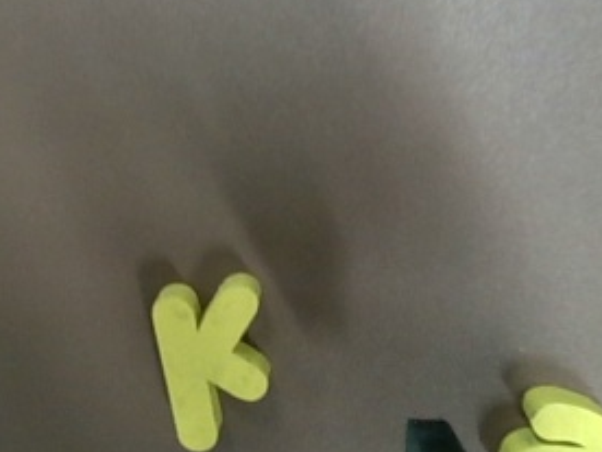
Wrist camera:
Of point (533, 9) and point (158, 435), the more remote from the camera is point (158, 435).
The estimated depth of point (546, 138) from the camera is 166mm.
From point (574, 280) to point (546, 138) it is 29mm.
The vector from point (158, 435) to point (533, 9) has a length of 116mm.
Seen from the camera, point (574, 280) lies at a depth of 174mm.
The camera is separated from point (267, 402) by 182mm.
